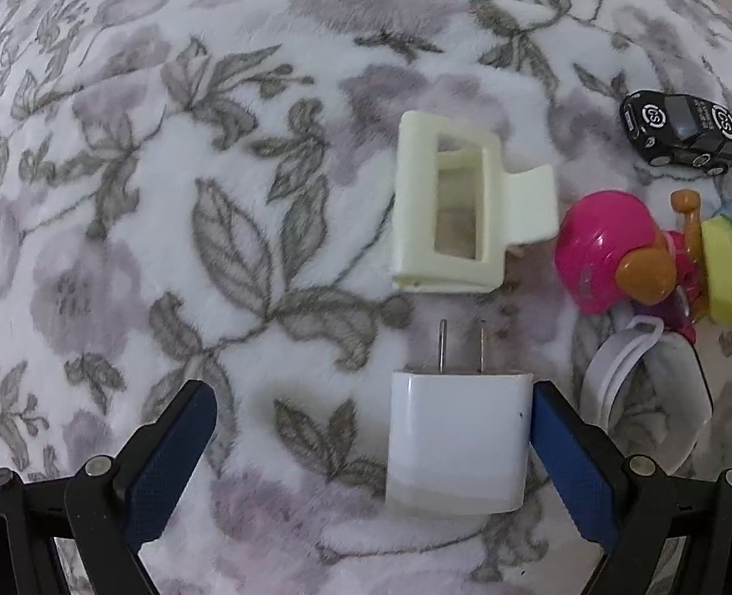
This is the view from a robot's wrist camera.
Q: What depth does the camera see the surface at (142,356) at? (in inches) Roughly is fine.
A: 5 in
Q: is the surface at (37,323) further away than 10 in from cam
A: no
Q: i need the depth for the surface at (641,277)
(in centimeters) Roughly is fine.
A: 9 cm
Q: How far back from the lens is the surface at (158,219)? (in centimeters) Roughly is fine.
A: 14 cm
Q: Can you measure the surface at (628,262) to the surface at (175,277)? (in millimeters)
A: 152 mm
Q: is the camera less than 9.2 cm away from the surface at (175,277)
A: no
